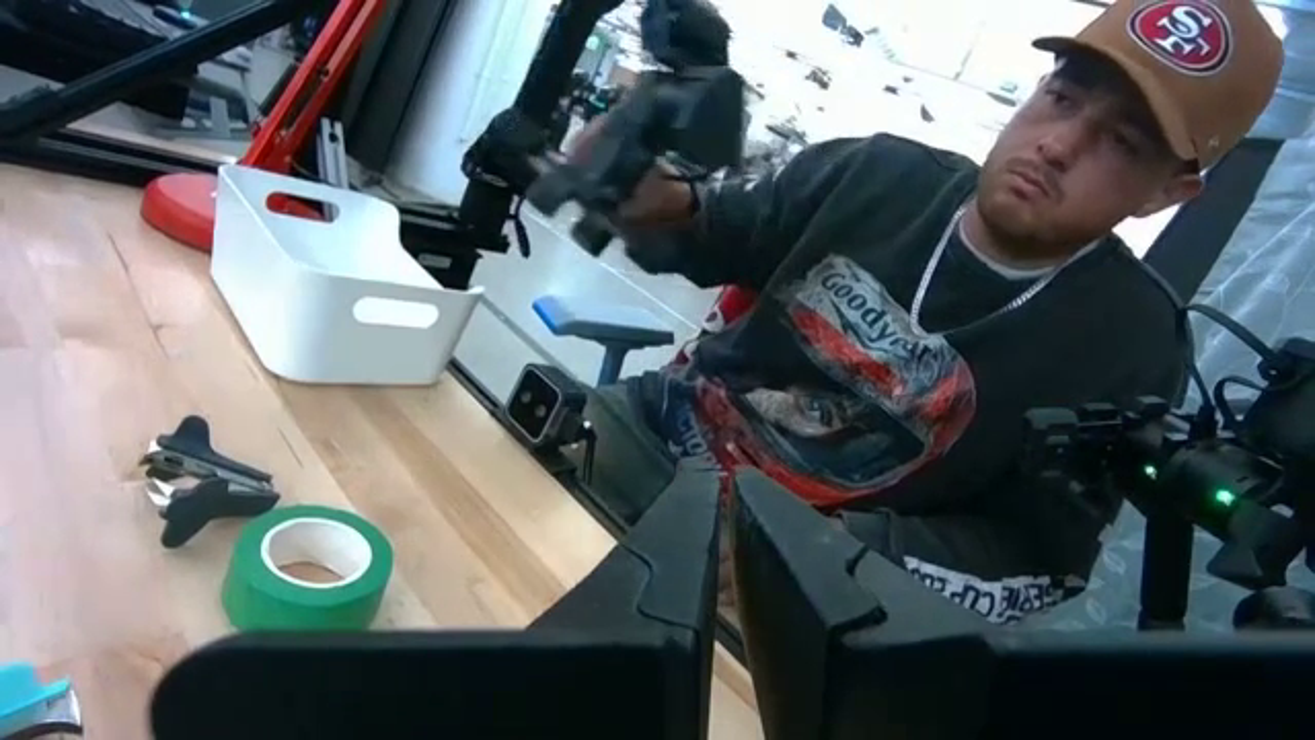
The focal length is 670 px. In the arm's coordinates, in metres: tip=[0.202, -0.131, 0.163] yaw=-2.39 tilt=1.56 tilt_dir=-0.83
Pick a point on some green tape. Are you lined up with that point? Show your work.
Green tape: pixel (317, 535)
Where the gripper would land, going straight down: below the picture
Gap right in the picture ≈ -0.101 m
Gap up in the picture ≈ 0.156 m
Picture right, in the arm's axes = (cos(yaw), sin(yaw)) = (cos(-2.39), sin(-2.39)) = (-0.731, -0.683)
Picture up, in the arm's axes = (-sin(yaw), cos(yaw)) = (0.683, -0.731)
Move = gap right * picture right + gap up * picture up = -0.101 * (-0.731, -0.683) + 0.156 * (0.683, -0.731) = (0.180, -0.045) m
Goal = tip + move = (0.202, -0.131) + (0.180, -0.045) = (0.382, -0.176) m
Length of the move = sqrt(0.180^2 + (-0.045)^2) = 0.186 m
Lined up (within 0.02 m)? 0.186 >= 0.02, so no
